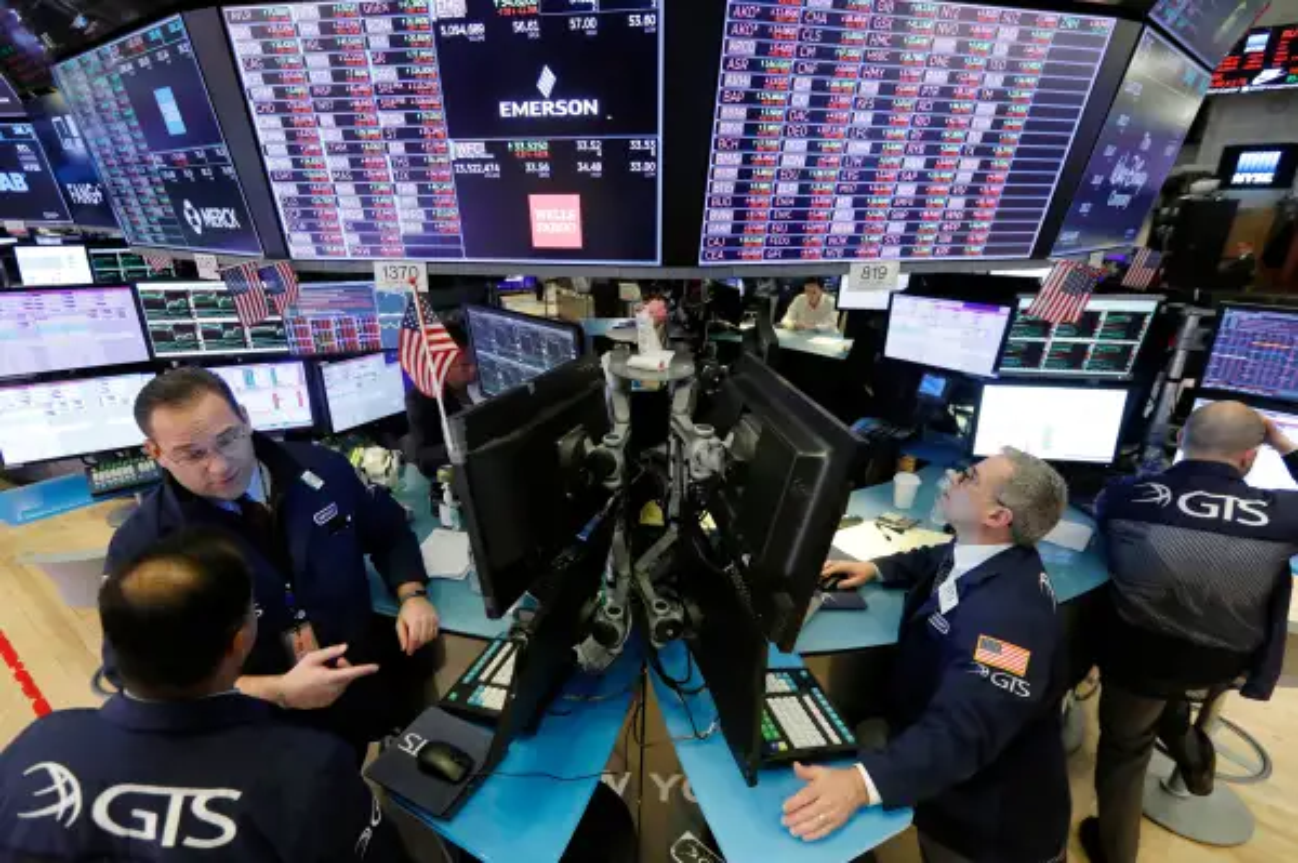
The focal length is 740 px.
Next, the distance between the keyboard @ (x=801, y=719) and the eyeglasses @ (x=217, y=448). Answer in m. No need to be exact.

1.2 m

